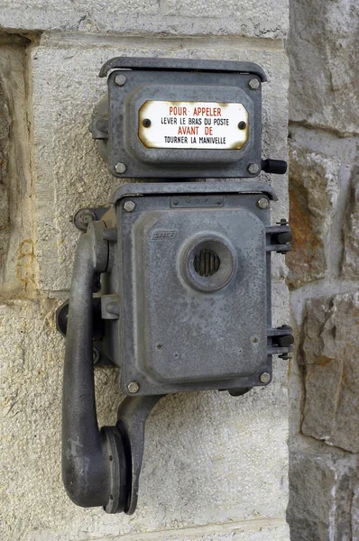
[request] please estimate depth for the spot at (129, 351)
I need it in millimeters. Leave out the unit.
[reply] 1177
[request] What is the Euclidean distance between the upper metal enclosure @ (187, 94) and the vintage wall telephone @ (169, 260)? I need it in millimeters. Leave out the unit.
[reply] 175
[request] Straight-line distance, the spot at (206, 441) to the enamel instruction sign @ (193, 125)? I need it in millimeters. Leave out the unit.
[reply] 385
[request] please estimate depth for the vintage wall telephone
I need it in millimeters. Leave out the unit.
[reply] 1159
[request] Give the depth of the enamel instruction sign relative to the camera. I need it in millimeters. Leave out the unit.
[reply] 1190
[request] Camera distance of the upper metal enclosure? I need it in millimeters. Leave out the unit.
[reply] 1184
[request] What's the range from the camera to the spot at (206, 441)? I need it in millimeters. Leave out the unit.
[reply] 1345
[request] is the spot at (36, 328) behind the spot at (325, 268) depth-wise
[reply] Nope.
